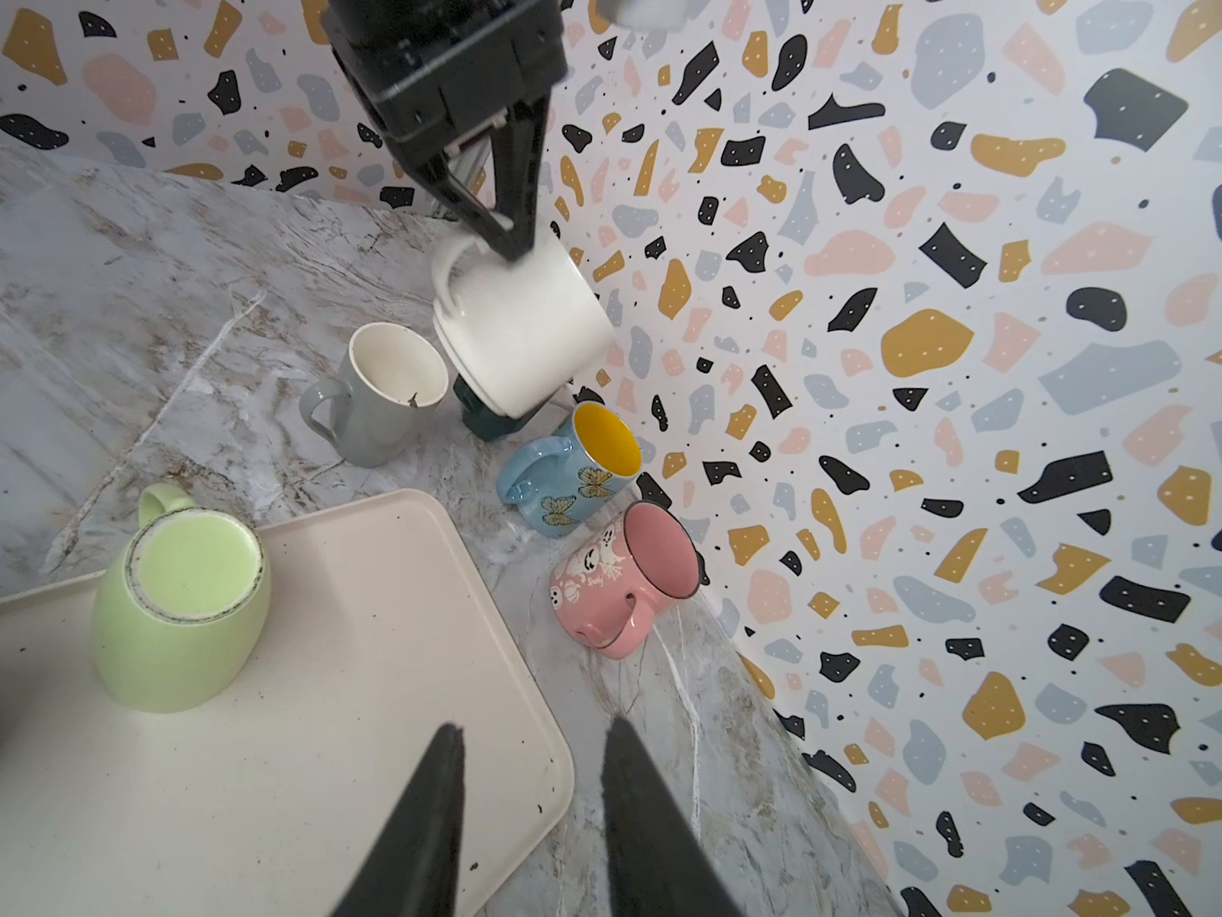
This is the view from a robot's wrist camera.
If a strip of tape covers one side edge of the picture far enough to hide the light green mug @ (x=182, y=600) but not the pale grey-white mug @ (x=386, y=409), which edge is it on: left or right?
left
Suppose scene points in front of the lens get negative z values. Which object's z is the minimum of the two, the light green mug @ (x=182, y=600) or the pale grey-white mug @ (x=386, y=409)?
the pale grey-white mug
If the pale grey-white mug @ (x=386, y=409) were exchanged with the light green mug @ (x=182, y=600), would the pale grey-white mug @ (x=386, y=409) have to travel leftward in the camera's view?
yes
